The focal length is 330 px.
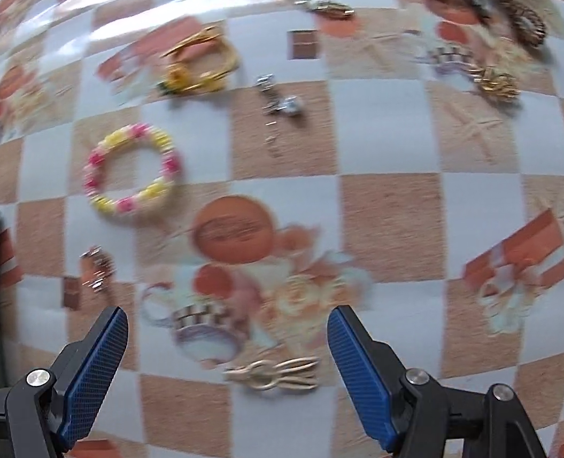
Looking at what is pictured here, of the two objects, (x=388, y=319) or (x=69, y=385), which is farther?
(x=388, y=319)

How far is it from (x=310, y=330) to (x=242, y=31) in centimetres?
20.4

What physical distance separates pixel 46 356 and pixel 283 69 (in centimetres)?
28.2

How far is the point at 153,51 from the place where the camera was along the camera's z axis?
0.687 ft

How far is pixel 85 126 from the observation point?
211 millimetres

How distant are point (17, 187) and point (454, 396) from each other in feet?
1.058

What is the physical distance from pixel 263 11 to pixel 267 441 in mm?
295

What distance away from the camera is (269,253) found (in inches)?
7.49

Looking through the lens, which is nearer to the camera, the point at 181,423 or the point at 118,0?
the point at 181,423

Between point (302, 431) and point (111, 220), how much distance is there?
18.9 cm

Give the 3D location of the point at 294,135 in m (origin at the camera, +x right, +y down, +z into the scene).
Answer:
(0.009, -0.056, 0.194)

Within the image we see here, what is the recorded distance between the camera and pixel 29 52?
229mm

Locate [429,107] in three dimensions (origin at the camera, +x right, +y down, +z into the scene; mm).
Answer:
(97, -76, 186)

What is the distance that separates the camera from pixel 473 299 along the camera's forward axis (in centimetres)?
17.5

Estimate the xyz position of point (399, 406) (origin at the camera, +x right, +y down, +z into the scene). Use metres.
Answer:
(0.031, 0.043, 0.070)

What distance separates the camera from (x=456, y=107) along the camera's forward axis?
7.24 inches

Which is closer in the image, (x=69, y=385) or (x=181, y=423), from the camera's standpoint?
(x=69, y=385)

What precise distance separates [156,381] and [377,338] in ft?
0.472

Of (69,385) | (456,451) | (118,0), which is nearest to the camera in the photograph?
(69,385)

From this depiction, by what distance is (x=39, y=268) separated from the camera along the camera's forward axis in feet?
0.682

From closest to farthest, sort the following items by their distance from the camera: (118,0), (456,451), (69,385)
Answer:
(69,385)
(456,451)
(118,0)

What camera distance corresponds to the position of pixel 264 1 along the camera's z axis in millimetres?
202

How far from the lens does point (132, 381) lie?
192 millimetres
